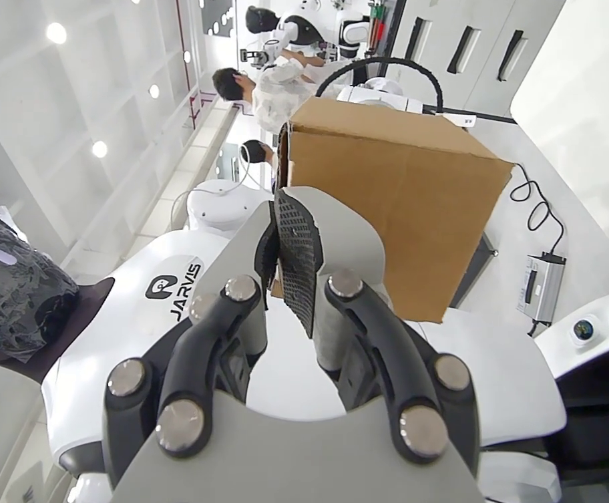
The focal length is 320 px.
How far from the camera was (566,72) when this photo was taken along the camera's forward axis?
47.3cm

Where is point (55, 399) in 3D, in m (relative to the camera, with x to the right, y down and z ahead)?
(-0.266, 0.158, 0.353)

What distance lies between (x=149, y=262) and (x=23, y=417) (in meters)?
4.985

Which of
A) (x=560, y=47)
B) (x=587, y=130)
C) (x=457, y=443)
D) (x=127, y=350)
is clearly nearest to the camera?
(x=457, y=443)

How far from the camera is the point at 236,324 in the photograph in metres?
0.083

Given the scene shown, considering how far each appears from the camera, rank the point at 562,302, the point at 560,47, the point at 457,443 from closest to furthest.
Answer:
1. the point at 457,443
2. the point at 560,47
3. the point at 562,302

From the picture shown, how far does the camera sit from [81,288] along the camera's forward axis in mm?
459

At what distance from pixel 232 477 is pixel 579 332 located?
1.045 m

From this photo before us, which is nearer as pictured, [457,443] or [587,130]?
[457,443]

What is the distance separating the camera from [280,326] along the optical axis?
1.287ft

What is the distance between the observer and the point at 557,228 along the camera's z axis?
1.412m

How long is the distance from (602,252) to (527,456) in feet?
3.778

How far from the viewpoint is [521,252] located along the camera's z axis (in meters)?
1.666

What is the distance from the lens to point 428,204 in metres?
0.147

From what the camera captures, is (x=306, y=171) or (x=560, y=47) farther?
(x=560, y=47)

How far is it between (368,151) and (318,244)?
61mm

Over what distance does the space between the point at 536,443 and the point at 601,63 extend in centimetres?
53.6

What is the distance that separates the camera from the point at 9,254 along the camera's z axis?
1.247 feet

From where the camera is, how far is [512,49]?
2.638 feet

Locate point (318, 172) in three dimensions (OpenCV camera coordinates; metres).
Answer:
(0.005, -0.034, 0.141)

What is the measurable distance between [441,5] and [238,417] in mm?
1014

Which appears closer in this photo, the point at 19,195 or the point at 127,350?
the point at 127,350

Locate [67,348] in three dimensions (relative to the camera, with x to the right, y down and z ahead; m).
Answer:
(-0.265, 0.108, 0.367)
